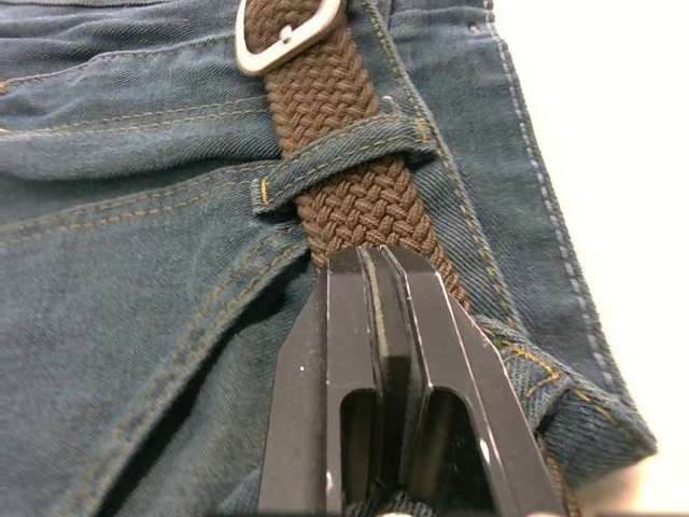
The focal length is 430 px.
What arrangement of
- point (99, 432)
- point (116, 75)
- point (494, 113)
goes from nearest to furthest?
point (99, 432) → point (494, 113) → point (116, 75)

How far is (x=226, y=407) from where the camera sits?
0.277 feet

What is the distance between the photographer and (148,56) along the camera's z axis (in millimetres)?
158

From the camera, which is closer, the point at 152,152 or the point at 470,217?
the point at 470,217

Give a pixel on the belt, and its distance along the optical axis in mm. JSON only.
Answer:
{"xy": [361, 206], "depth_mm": 102}

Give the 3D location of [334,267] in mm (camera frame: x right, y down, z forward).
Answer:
(-1, 2, 75)

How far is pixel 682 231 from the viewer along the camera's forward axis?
0.11 meters

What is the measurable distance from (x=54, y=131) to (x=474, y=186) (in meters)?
0.14

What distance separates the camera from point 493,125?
0.417 feet

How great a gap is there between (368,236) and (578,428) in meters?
0.06

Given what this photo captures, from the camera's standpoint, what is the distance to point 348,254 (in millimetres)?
83

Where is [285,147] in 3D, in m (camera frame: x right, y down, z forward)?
(-0.015, -0.029, 0.114)

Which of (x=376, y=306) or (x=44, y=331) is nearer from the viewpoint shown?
(x=376, y=306)

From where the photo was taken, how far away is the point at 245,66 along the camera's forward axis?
0.442 feet

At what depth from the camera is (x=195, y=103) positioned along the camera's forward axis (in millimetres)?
143

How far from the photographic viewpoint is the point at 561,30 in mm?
144

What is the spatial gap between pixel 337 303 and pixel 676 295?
0.09 metres

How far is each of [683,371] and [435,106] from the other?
9.5 centimetres
